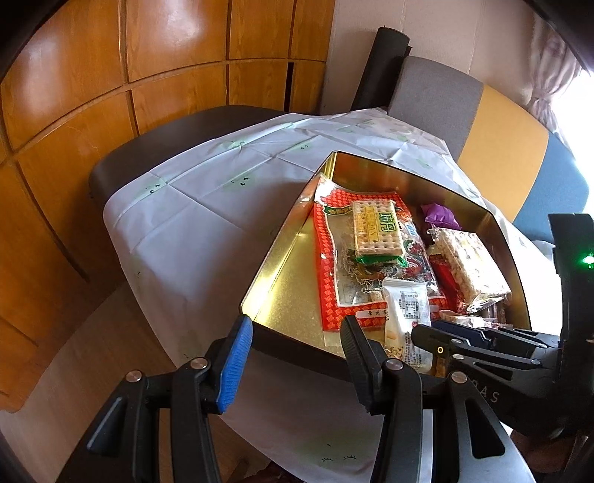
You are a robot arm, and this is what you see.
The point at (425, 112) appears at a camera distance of 71 centimeters.
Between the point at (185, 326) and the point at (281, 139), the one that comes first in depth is the point at (185, 326).
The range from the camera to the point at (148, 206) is 27 centimeters.
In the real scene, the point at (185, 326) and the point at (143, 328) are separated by 76 centimeters, point to point.
